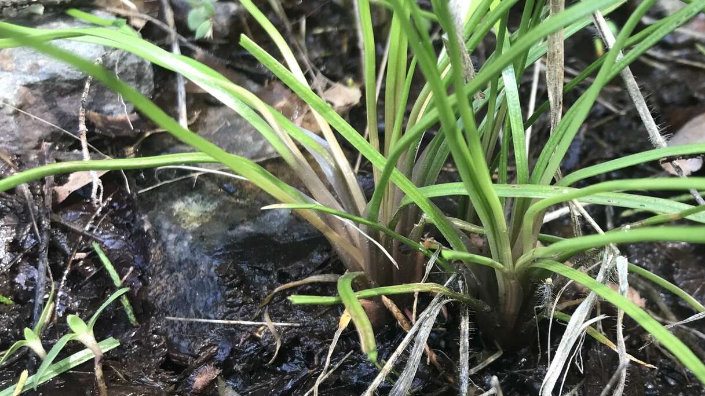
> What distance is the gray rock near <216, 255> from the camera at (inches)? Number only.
8.9
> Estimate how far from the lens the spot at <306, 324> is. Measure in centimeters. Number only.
21.2
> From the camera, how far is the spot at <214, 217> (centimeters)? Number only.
23.4
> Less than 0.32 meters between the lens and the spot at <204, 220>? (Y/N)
Y
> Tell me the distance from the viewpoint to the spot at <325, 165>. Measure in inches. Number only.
8.1
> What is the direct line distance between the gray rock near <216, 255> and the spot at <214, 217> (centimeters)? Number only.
1.3
